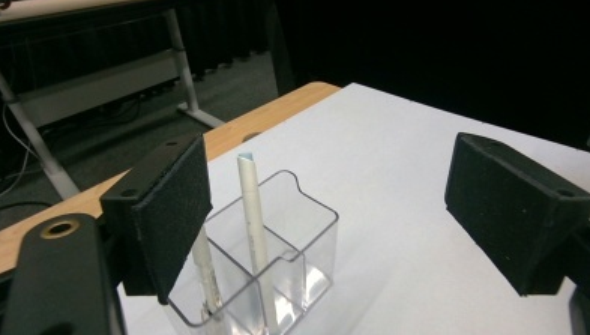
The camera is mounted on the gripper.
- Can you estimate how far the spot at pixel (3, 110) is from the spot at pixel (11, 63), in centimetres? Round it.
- 23 cm
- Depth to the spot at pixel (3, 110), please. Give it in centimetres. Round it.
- 147 cm
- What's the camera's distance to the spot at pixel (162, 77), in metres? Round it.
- 1.81 m
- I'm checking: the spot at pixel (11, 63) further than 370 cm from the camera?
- no
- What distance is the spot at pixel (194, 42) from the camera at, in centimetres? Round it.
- 233 cm
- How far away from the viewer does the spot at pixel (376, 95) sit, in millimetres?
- 605 mm
